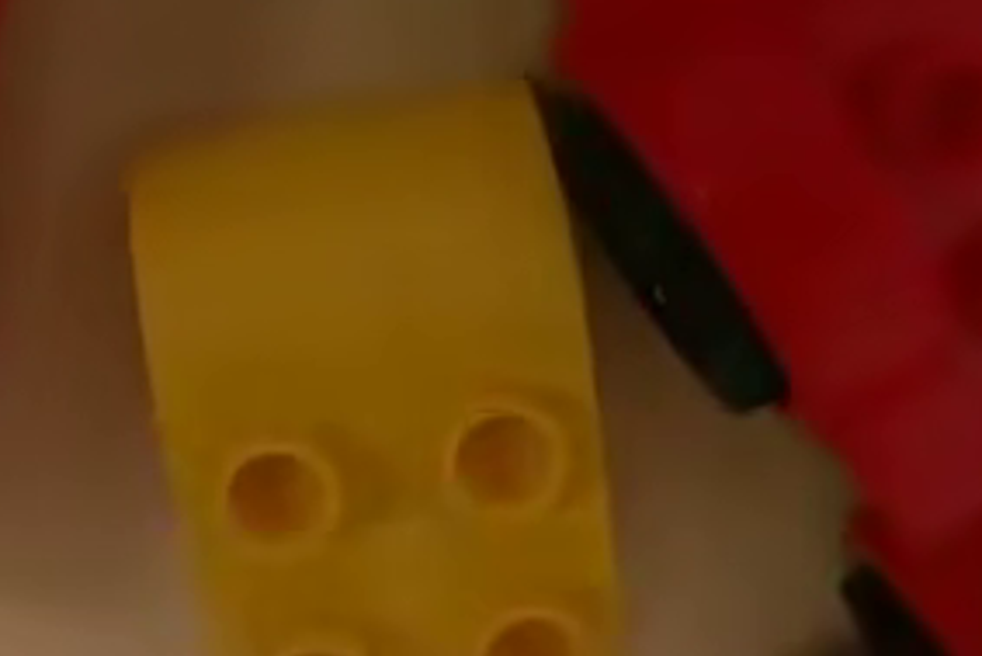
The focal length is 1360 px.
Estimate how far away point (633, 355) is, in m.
0.12
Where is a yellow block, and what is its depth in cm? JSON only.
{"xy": [359, 272], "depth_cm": 10.1}
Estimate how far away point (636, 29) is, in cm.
9.6
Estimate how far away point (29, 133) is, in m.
0.11
